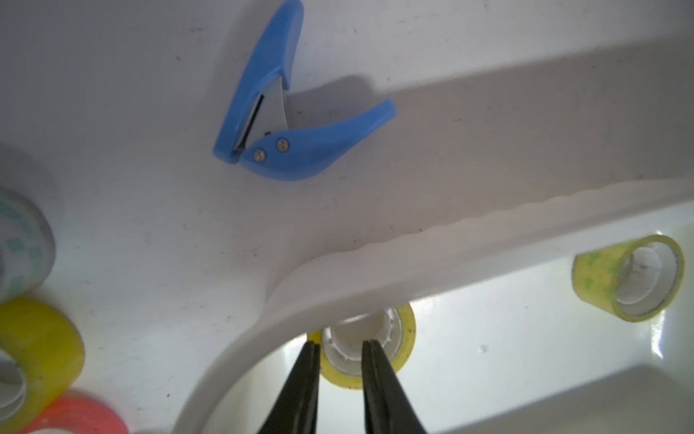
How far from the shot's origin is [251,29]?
0.100 meters

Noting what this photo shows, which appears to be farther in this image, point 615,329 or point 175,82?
point 615,329

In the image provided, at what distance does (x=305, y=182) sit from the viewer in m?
0.112

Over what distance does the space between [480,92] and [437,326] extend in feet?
0.365

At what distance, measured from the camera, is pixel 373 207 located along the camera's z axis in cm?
11.7

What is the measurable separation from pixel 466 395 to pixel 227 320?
0.136 meters

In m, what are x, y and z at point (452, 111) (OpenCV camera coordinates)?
(0.051, -0.045, 0.114)

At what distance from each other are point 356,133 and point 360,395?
0.413 feet

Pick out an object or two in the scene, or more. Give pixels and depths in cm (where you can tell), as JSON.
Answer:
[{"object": "transparent tape roll", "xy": [407, 338]}, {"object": "whitish roll", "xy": [19, 244]}, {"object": "blue tape cutter", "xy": [300, 150], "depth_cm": 8.8}]

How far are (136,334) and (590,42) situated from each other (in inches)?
9.89

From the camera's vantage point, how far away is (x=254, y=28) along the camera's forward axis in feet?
0.329

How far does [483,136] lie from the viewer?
0.117m

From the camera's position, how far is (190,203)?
108 millimetres

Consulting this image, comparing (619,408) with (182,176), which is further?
(619,408)

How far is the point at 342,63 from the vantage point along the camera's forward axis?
4.16 inches

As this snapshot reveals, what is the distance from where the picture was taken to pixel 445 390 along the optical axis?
0.136 m

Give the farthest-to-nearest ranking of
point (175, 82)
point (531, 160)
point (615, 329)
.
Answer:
1. point (615, 329)
2. point (531, 160)
3. point (175, 82)

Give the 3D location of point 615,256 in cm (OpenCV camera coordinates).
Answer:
(13.1, 2.0, 11.7)
